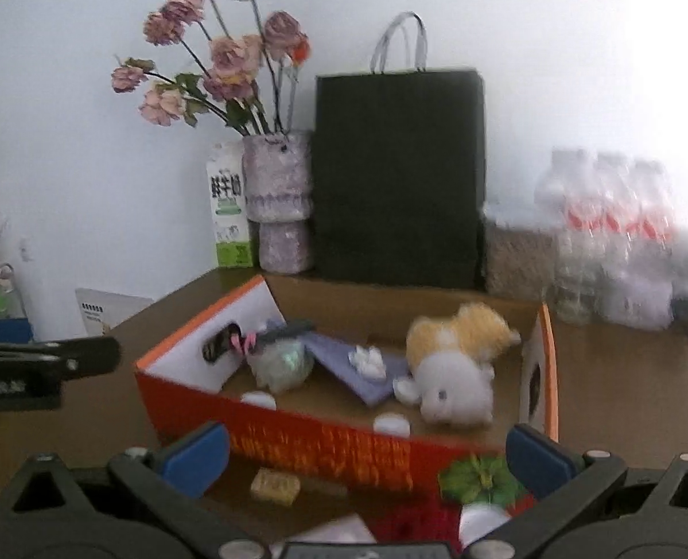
The range from the camera to the spot at (97,216) is 108 centimeters.
The spot at (443,311) is at a depth of 45 centimeters.
Measured from the camera, the spot at (311,118) is 74 centimeters away.
The range from the camera to the spot at (177,213) is 95 centimeters.
Along the camera's viewing axis, the spot at (388,145) is 60 centimeters out.
The direct distance between the spot at (311,118) and the spot at (388,145) works out to 21 centimeters.
The camera sees the spot at (373,13) at a depth of 63 centimeters.
